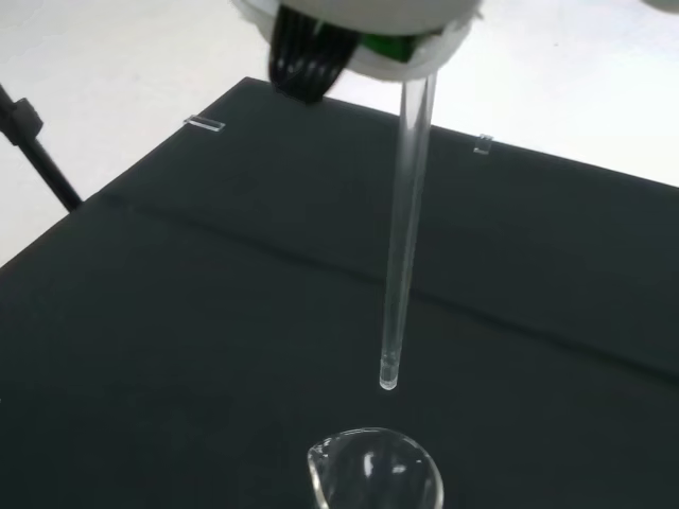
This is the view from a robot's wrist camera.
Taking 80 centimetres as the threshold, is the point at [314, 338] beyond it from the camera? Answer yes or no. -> no
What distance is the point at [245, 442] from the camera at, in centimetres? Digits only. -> 46.2
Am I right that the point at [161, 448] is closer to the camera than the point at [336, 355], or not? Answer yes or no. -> yes
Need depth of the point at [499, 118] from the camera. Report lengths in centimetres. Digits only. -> 173.8
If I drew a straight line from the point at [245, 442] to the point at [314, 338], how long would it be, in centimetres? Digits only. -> 11.3
